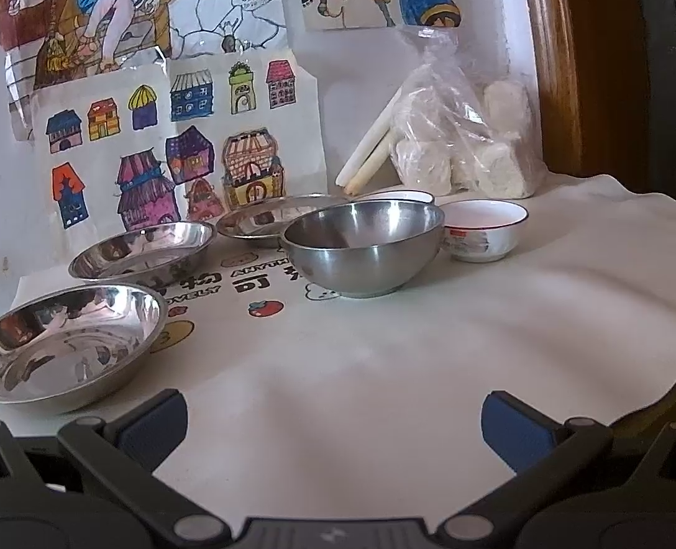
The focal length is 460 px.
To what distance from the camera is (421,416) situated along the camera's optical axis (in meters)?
0.214

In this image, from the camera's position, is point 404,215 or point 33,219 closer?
point 404,215

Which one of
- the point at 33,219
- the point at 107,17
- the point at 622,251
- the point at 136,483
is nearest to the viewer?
the point at 136,483

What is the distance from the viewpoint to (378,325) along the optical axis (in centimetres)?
30.3

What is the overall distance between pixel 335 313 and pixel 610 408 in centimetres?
19.6

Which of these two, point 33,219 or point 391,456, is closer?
point 391,456

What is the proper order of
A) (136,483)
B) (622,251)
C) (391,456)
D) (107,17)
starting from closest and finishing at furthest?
1. (136,483)
2. (391,456)
3. (622,251)
4. (107,17)

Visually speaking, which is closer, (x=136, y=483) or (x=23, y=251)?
(x=136, y=483)

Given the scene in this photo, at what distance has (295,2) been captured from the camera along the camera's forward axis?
0.527 meters

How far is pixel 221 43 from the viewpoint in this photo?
1.682ft

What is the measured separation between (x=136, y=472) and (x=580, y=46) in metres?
0.709

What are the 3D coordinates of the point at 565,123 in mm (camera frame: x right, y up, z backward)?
(336, 225, -598)

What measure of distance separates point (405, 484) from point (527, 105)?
51.5cm

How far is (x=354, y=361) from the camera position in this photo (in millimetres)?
268

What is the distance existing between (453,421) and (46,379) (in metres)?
0.262

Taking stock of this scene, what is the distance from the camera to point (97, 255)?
45.7cm

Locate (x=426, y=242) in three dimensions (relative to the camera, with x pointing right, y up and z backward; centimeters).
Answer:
(6.1, 2.2, -31.2)

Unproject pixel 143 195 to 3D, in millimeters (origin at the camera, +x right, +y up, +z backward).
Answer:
(-245, 100, -539)

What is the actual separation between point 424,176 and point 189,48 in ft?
1.112

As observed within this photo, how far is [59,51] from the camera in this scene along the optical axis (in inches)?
17.32

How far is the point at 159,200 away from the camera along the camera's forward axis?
0.548 meters

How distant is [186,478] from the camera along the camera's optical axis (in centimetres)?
19.0

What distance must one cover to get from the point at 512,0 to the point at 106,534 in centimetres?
78.9
